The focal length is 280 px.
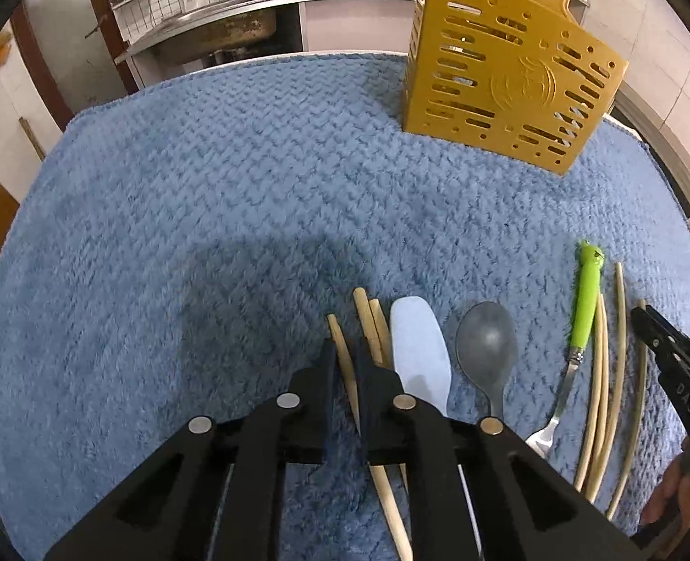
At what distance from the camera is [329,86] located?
21.7cm

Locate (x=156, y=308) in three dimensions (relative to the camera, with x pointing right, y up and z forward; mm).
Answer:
(-104, -16, 132)

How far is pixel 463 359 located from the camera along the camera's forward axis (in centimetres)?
11.5

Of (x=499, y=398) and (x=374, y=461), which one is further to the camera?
(x=499, y=398)

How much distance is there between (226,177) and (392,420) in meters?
0.172

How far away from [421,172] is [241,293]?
0.432 feet

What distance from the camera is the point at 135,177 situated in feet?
0.572

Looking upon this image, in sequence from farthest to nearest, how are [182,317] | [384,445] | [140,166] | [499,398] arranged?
[140,166] → [182,317] → [499,398] → [384,445]

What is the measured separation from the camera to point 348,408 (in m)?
0.115

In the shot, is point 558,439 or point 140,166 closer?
point 558,439

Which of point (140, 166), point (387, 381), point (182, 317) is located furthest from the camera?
point (140, 166)

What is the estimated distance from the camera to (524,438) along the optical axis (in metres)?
0.105

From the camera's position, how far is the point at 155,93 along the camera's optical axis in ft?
0.788

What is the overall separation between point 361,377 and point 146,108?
35.9 cm

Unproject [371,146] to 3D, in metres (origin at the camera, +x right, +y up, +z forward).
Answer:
(0.018, 0.093, 0.180)

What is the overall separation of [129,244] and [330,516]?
0.197 m

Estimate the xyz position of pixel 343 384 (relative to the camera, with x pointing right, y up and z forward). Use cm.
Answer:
(-0.1, -4.6, 11.9)

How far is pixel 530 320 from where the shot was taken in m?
0.131

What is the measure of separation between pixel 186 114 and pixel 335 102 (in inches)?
5.72

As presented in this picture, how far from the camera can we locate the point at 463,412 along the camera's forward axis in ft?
0.372

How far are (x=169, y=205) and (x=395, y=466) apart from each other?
0.200 m

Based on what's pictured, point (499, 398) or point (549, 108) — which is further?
point (549, 108)

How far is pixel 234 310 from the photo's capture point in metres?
0.132
